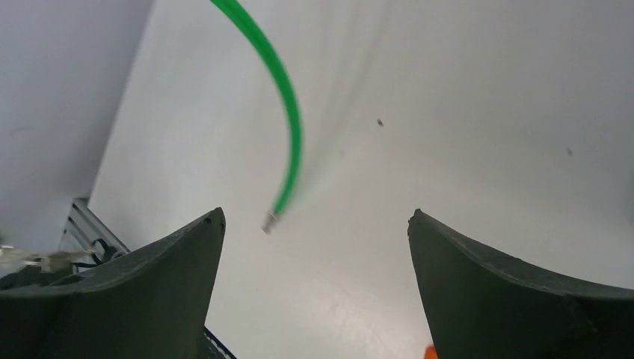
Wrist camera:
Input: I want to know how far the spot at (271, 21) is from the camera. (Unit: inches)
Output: 16.5 inches
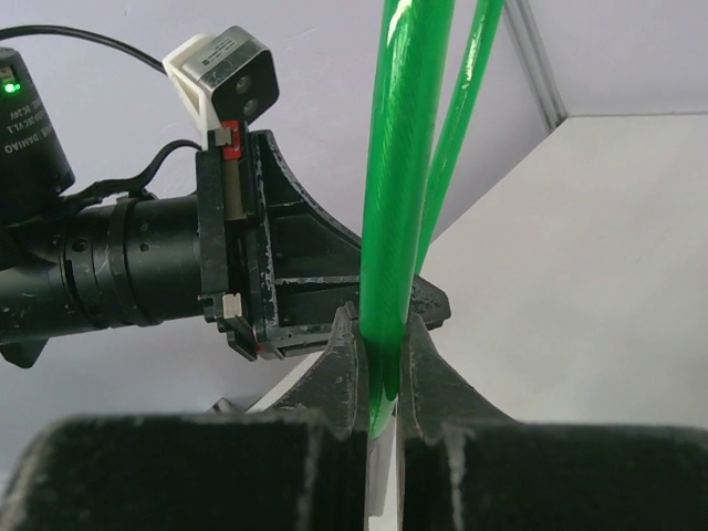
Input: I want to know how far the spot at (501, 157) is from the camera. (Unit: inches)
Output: 32.0 inches
